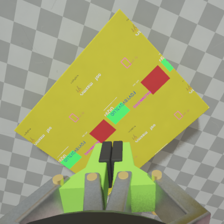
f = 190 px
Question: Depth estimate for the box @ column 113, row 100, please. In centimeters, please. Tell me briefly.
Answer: 19.6cm.

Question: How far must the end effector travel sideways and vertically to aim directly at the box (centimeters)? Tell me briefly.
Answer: Shift 0.5cm to the left and 0.7cm up.

